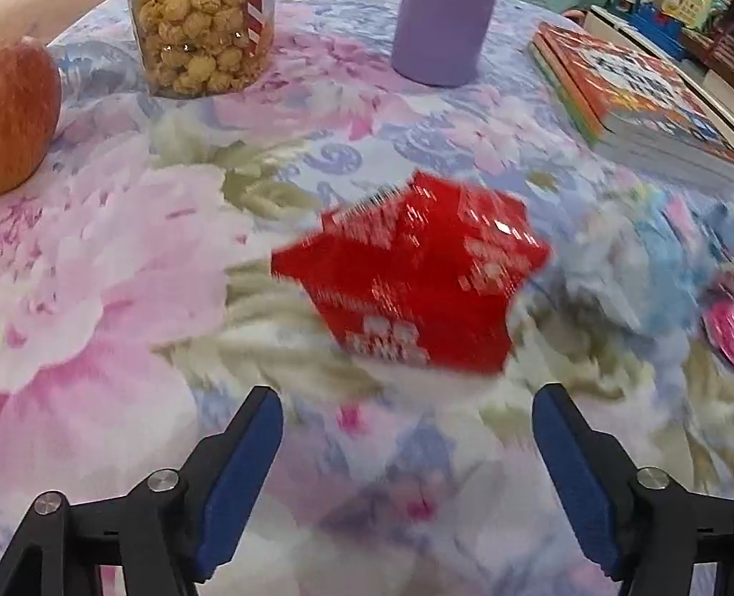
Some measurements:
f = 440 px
Input: am i right that the red wrapper located at [412, 272] is further from camera than the flowered tablecloth located at [80, 290]
Write 1 for yes and 0 for no.
Output: 0
Input: am i right that the surface at [233, 150] is further from camera than the surface at [437, 582]
Write 1 for yes and 0 for no.
Output: 1
Input: am i right that the surface at [267, 49] is further from camera than the surface at [508, 501]
Write 1 for yes and 0 for no.
Output: 1
Input: am i right that the surface at [661, 434] is further from camera than the surface at [172, 479]
Write 1 for yes and 0 for no.
Output: 1
